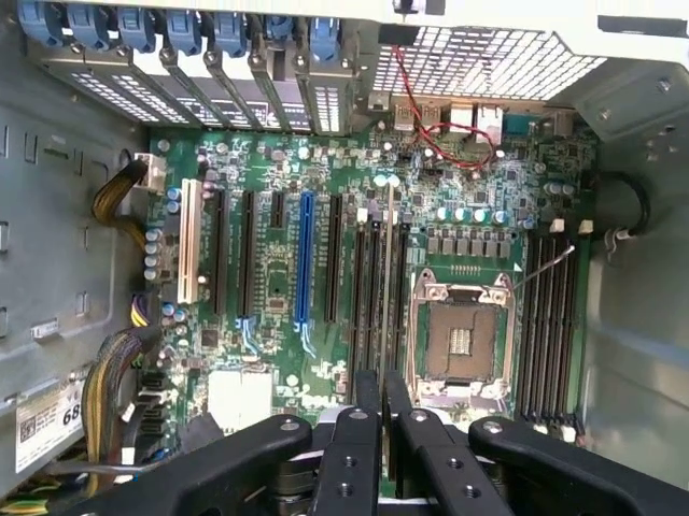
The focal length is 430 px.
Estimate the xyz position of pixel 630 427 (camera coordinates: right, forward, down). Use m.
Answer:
(0.178, 0.260, 0.102)

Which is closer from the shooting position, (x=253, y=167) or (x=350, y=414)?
(x=350, y=414)

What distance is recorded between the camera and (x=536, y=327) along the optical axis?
30.6cm

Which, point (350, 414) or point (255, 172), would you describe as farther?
point (255, 172)

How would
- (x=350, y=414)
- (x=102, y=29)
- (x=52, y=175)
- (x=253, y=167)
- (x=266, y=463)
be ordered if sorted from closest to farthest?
(x=266, y=463) < (x=350, y=414) < (x=102, y=29) < (x=52, y=175) < (x=253, y=167)

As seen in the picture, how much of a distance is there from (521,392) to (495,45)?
23.2 cm

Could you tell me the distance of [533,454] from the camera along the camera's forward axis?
90 mm

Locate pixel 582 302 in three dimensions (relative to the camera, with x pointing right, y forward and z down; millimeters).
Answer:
(176, 309, 29)

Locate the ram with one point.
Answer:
(387, 268)

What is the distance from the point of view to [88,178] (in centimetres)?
24.3

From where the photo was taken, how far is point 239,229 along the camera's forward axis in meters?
0.301

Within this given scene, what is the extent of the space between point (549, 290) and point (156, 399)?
29.0 cm

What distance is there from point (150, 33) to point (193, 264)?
0.490 feet

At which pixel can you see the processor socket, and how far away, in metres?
(462,339), 0.306 metres

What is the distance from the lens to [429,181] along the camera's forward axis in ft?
0.989

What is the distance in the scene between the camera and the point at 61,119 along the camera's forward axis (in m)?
0.218

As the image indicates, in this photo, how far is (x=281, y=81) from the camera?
20.6 cm

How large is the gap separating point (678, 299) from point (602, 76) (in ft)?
0.415

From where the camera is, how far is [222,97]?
235 mm
